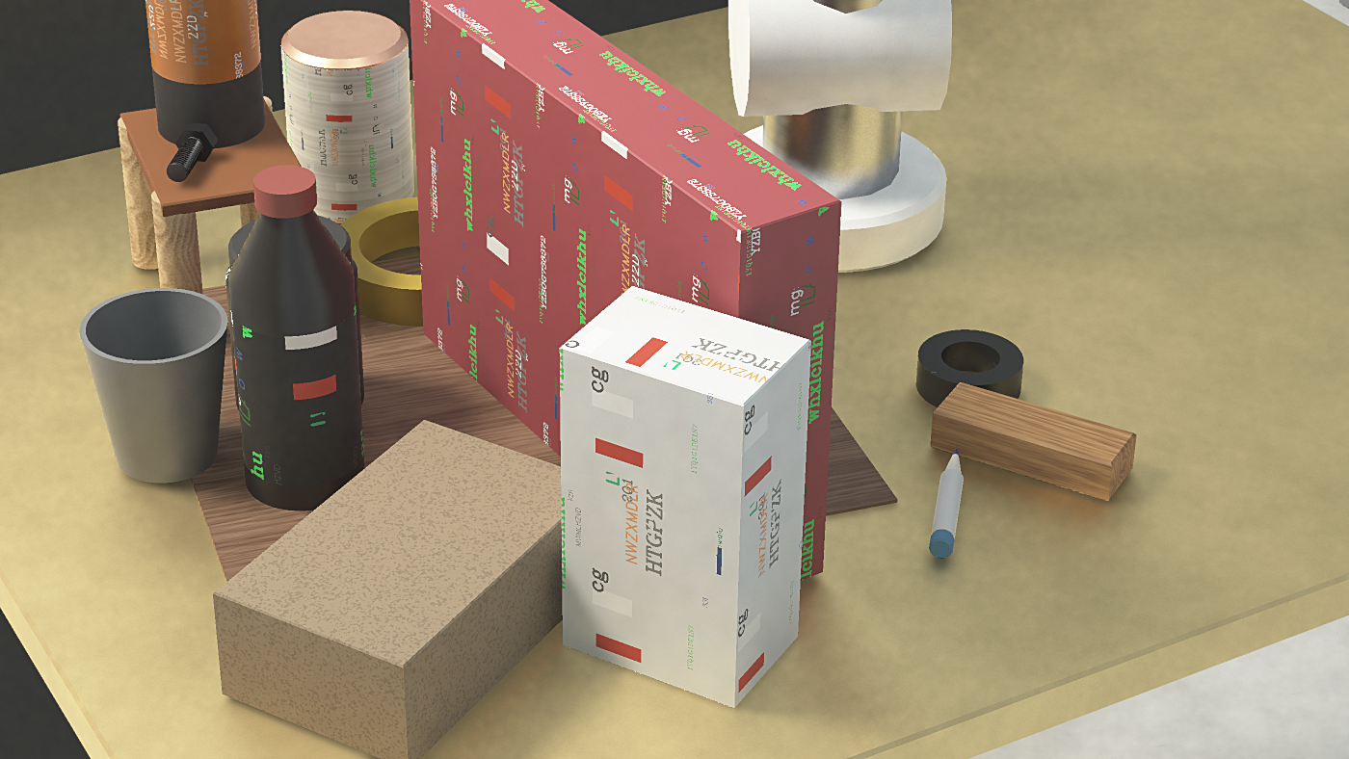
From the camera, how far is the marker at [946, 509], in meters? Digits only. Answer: 1.42
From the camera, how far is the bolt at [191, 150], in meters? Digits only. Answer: 1.53
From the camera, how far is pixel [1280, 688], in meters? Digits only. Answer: 2.55
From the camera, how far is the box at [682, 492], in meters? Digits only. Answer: 1.25
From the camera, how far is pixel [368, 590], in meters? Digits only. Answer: 1.27
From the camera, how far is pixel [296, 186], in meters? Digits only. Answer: 1.35
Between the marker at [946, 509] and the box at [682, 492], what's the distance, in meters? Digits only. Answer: 0.21
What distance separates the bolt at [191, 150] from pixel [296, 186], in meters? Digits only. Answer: 0.20
